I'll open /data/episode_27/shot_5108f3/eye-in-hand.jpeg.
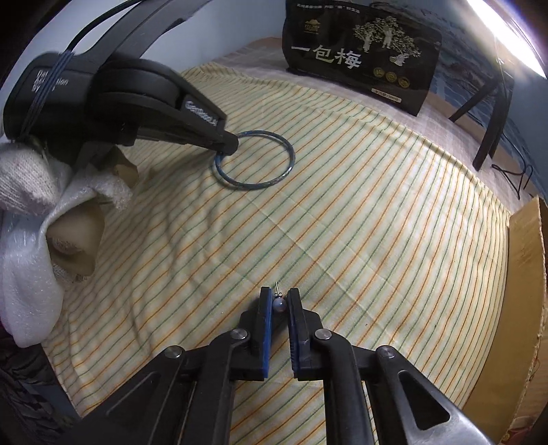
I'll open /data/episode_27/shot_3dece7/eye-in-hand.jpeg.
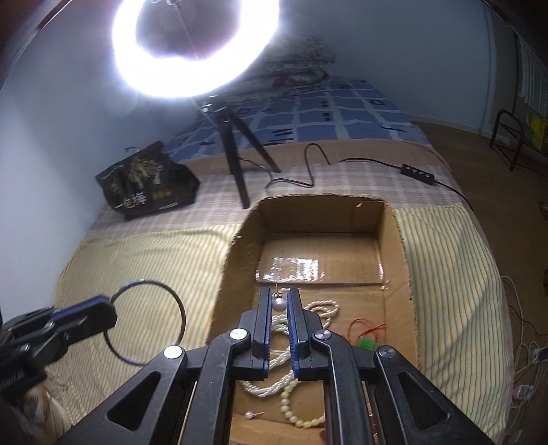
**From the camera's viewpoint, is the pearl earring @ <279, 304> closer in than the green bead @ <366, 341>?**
Yes.

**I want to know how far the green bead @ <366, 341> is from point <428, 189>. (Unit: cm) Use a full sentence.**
Measured in 3D, the distance from the green bead @ <366, 341> to point <428, 189> is 29 centimeters.

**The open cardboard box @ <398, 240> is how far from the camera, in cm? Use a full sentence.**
The open cardboard box @ <398, 240> is at a depth of 19 centimeters.

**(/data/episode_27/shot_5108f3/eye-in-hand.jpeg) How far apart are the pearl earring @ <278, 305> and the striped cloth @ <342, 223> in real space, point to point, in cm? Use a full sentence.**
The distance from the pearl earring @ <278, 305> to the striped cloth @ <342, 223> is 7 centimeters.

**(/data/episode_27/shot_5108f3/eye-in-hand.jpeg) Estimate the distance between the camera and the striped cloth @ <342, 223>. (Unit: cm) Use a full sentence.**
The camera sees the striped cloth @ <342, 223> at a depth of 15 centimeters.

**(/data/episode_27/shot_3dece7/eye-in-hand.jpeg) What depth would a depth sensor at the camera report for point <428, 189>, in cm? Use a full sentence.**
Point <428, 189> appears at a camera distance of 30 centimeters.

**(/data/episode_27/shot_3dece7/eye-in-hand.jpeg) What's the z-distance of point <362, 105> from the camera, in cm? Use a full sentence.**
The range from the camera to point <362, 105> is 66 centimeters.

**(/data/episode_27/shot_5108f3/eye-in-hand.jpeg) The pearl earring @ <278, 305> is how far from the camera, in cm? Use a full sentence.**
The camera is separated from the pearl earring @ <278, 305> by 12 centimeters.

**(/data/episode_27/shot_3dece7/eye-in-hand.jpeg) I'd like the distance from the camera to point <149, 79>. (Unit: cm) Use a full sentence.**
The z-distance from the camera to point <149, 79> is 22 centimeters.

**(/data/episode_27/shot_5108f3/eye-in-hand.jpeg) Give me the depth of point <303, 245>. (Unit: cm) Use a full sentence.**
Seen from the camera, point <303, 245> lies at a depth of 14 centimeters.

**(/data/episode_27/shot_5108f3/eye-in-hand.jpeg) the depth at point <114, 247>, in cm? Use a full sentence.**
The estimated depth of point <114, 247> from the camera is 14 centimeters.

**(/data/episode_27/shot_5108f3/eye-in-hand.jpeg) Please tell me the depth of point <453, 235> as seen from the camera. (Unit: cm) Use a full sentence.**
The z-distance from the camera to point <453, 235> is 14 centimeters.

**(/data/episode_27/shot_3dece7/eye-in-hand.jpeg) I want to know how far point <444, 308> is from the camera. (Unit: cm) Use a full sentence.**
The camera is separated from point <444, 308> by 18 centimeters.

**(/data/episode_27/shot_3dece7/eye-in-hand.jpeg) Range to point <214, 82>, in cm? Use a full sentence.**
The camera depth at point <214, 82> is 24 centimeters.

